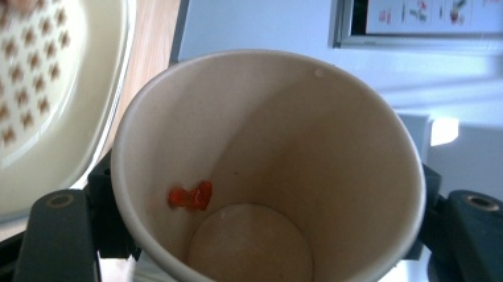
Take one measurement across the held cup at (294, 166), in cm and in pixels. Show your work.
True size ≈ 7.4 cm
Edges: (111, 166), (420, 166)
Size in pixels = 420 - 111 = 309 px
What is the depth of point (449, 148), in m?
1.652
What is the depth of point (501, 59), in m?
1.234
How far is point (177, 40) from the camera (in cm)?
163.7
